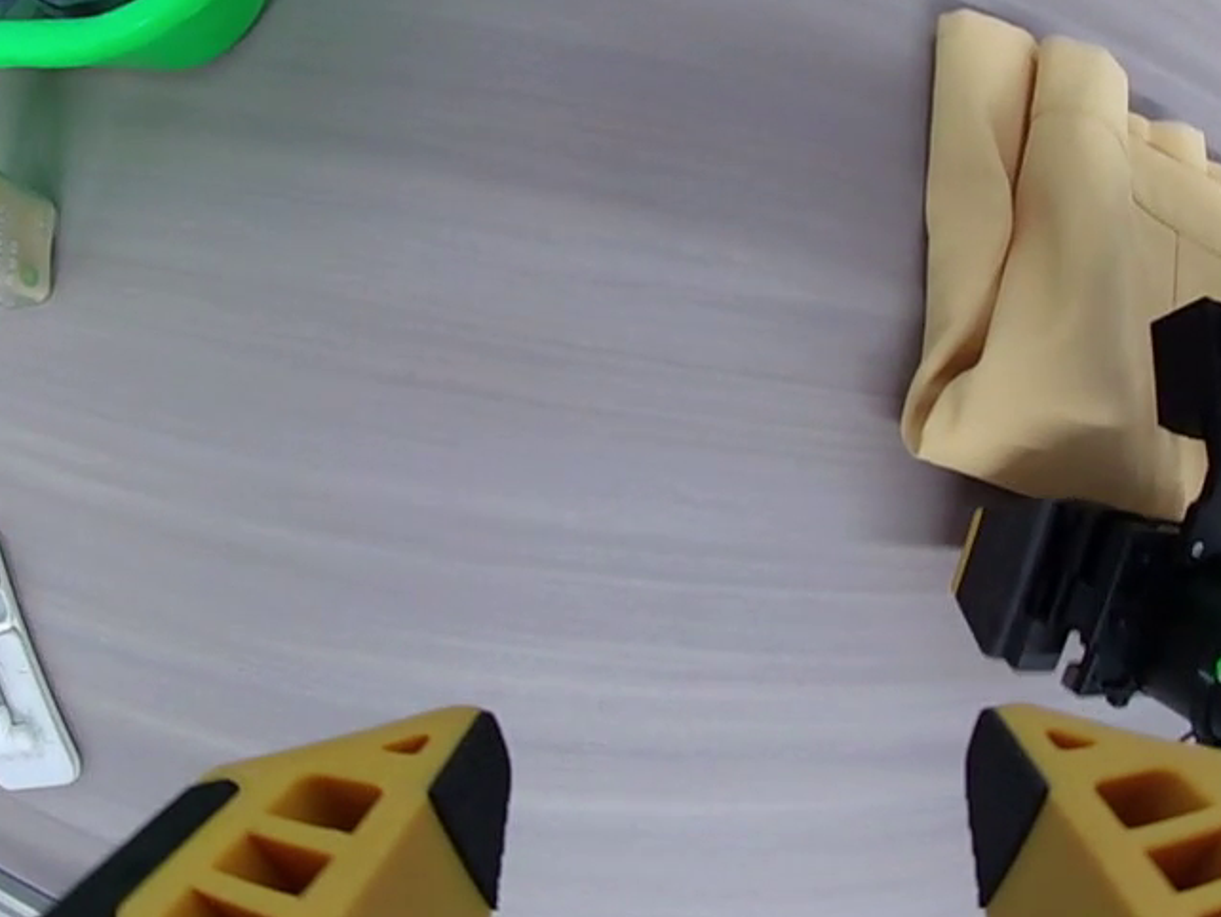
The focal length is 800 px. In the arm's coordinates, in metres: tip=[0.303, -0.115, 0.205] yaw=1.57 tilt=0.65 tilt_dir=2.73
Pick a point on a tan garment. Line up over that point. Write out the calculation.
Tan garment: at (1079, 217)
Spot straight below the gripper: (554, 571)
Error right in the picture ≈ 0.208 m
Error up in the picture ≈ 0.140 m
Picture right, in the arm's axes = (cos(yaw), sin(yaw)) = (cos(1.57), sin(1.57)) = (0.001, 1.000)
Picture up, in the arm's axes = (-sin(yaw), cos(yaw)) = (-1.000, 0.001)
Move = error right × picture right + error up × picture up = 0.208 × (0.001, 1.000) + 0.140 × (-1.000, 0.001) = (-0.140, 0.208) m
New position = tip + move = (0.303, -0.115) + (-0.140, 0.208) = (0.163, 0.093) m
Length of the move = √((-0.140)² + 0.208²) = 0.251 m
Lined up already (within 0.02 m)? 0.251 ≥ 0.02, so no
